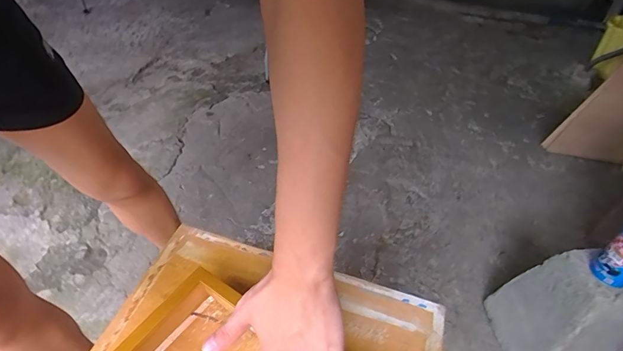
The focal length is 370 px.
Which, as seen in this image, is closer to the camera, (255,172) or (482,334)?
(482,334)

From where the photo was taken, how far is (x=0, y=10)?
467 mm

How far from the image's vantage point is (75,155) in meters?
0.548

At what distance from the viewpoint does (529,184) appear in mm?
1312

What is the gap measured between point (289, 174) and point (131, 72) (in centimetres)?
184.7

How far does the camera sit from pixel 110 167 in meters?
0.578

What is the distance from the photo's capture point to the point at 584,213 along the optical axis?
1204 millimetres

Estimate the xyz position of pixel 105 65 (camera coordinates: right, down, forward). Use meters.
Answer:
(-1.056, -0.561, 1.910)

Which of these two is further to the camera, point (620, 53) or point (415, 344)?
point (620, 53)

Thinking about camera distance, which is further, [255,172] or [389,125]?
[389,125]

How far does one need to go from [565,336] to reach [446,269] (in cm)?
38.9

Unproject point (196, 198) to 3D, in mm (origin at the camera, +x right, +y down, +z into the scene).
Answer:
(-391, 79, 1259)

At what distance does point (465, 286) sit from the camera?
3.546ft

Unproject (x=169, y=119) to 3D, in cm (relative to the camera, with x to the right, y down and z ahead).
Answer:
(-59.5, -23.3, 155.8)

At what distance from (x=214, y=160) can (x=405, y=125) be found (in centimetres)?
75.9

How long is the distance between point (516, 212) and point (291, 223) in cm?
114.5

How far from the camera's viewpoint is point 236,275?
51.6 cm

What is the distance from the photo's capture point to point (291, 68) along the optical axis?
252 millimetres

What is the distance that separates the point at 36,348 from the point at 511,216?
1272 mm

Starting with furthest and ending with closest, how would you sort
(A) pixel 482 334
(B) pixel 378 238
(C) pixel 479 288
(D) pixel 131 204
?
(B) pixel 378 238 > (C) pixel 479 288 > (A) pixel 482 334 > (D) pixel 131 204

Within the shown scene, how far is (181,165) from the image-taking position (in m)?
1.367

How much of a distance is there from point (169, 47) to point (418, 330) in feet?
6.671

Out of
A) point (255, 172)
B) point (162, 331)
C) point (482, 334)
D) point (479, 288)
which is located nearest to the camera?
point (162, 331)
